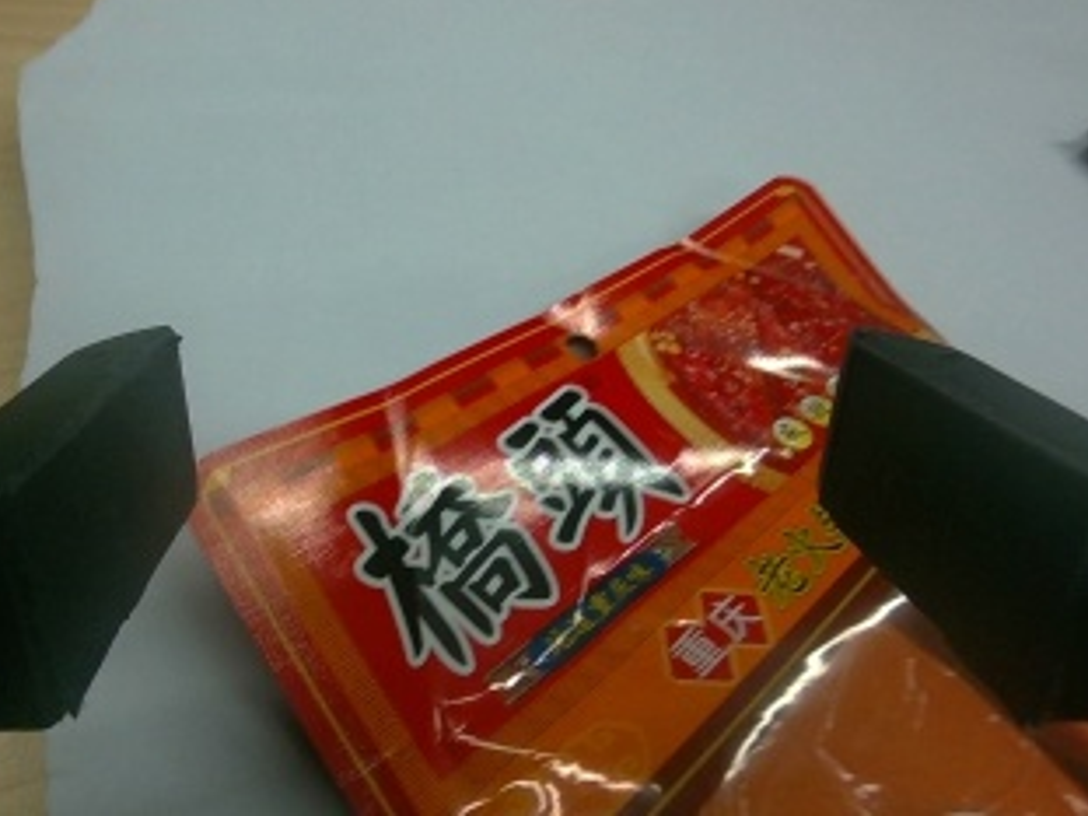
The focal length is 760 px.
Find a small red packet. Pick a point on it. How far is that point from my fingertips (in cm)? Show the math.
Where the fingertips would meet: pixel (495, 363), depth: about 10.8 cm
Small red packet: pixel (540, 569), depth: about 13.5 cm
Forward = object depth - fingertip depth = 13.5 - 10.8 = 2.7 cm
Right of the fingertips: about 0.9 cm
Down from the fingertips: about 3.5 cm
Total distance = sqrt(forward^2 + right^2 + down^2) = sqrt(2.7^2 + 0.9^2 + 3.5^2) = 4.5 cm
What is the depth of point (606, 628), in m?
0.13
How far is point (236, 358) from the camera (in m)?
0.16
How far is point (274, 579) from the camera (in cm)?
11.8
